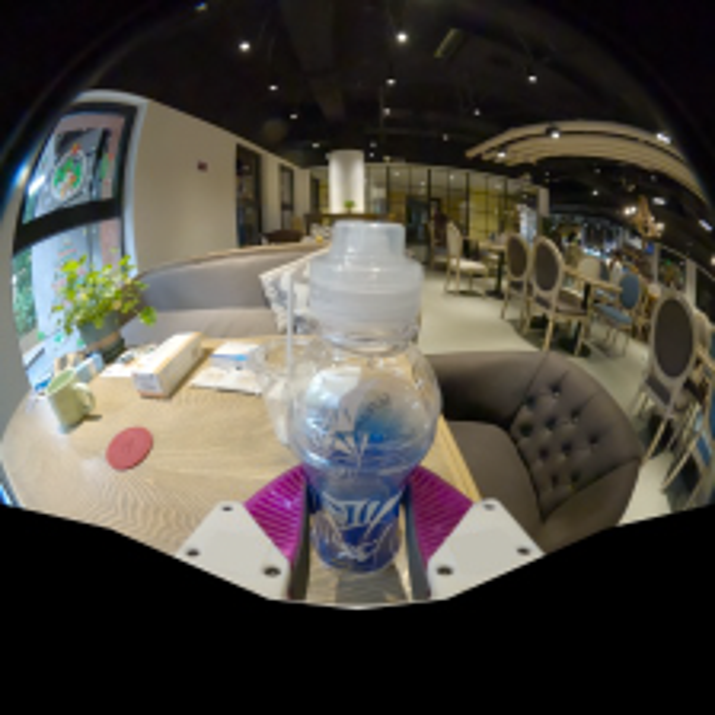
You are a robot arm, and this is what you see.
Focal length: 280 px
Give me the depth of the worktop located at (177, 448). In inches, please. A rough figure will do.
~12 inches
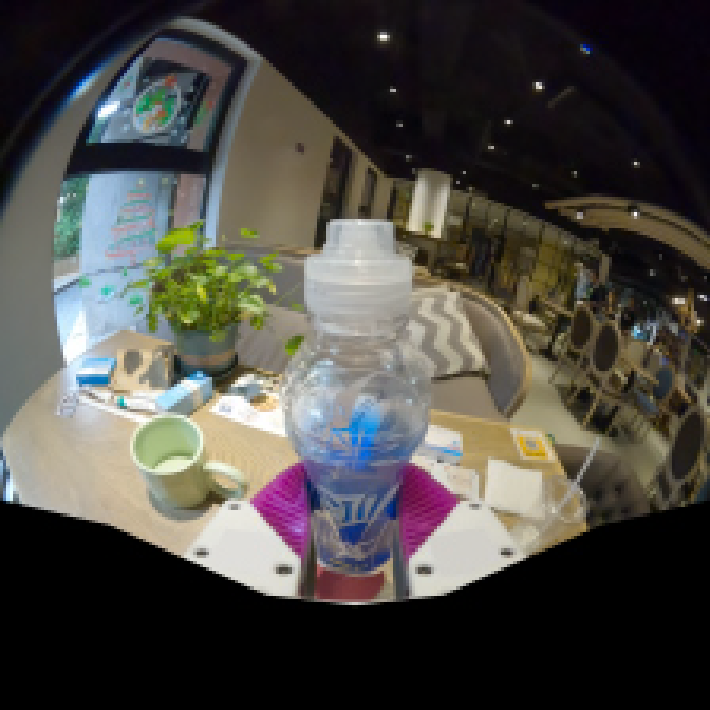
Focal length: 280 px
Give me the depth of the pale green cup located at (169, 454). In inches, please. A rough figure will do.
~12 inches
